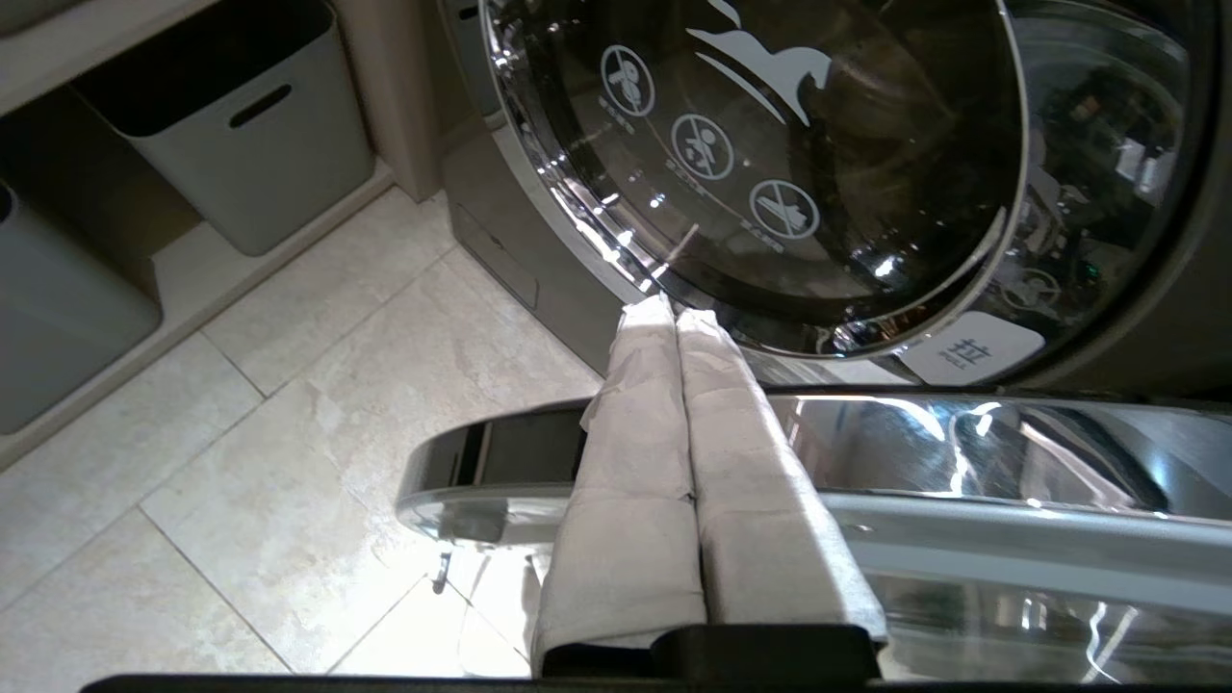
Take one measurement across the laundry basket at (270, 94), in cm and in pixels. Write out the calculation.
Real size ≈ 24.1 cm
Edges: (162, 172), (340, 44)
Size in the image = √((340 − 162)² + (172 − 44)²) = 219 px
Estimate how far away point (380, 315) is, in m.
0.963
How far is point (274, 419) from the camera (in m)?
0.888
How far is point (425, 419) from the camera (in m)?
0.924
